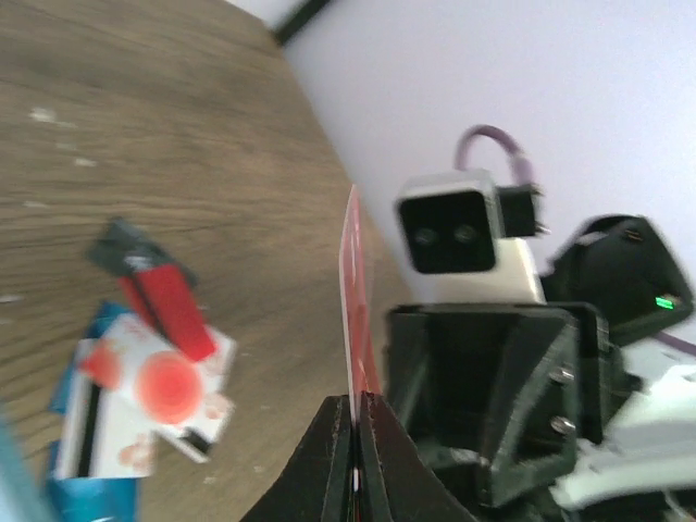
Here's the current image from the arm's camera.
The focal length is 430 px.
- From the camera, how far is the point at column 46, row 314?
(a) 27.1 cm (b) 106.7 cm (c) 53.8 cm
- (a)
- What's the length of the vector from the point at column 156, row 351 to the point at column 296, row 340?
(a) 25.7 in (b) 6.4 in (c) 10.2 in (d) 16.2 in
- (b)
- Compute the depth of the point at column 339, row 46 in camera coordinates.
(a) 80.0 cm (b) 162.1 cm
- (a)
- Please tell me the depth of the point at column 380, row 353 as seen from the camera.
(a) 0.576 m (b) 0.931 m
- (a)
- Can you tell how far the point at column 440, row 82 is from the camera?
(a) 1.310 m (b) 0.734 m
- (b)
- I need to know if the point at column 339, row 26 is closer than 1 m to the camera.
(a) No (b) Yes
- (b)
